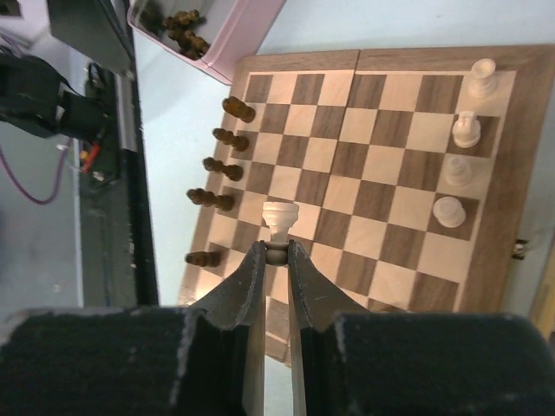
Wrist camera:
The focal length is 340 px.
So how far away from us is point (406,190) in this picture?
=> Estimated at 26.4 centimeters.
How much more distant than point (29,318) is point (484,143)?
=> 20.6 centimeters, approximately.
Which is nearer to us in this shot, point (171,159) or point (77,256)?
=> Point (171,159) is in front.
Looking at this photo, what's the depth of point (302,299)?
=> I'd say 8.3 centimeters.
Compute the depth of point (540,133) in camera coordinates.
=> Maybe 22.6 centimeters.
